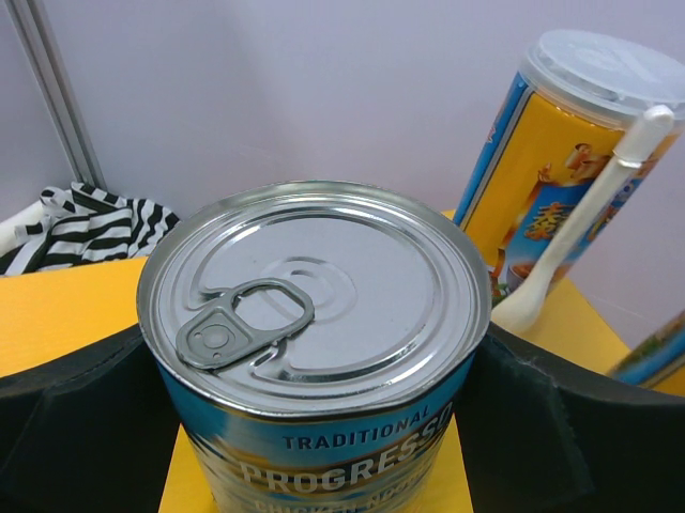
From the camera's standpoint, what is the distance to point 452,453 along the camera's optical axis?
0.621 feet

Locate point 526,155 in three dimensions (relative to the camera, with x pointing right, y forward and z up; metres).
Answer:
(0.075, 0.166, 0.039)

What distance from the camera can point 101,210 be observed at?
0.700m

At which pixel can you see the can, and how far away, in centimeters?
(321, 310), 9.3 centimeters

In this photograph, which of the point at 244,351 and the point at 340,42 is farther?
the point at 340,42

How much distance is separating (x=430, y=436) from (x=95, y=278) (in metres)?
0.209

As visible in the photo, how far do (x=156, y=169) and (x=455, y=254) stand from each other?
2.112 feet

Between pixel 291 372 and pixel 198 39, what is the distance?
1.600ft

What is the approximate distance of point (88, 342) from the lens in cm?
20.4

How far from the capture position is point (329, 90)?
1.409 feet

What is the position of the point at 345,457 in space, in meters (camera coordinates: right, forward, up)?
(0.001, 0.082, -0.040)

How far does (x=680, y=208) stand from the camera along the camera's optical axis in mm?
345

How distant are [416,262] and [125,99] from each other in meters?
0.615

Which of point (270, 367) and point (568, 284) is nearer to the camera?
point (270, 367)

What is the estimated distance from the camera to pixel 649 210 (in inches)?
14.00

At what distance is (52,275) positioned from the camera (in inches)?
8.96

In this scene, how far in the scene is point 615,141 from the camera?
0.479 ft
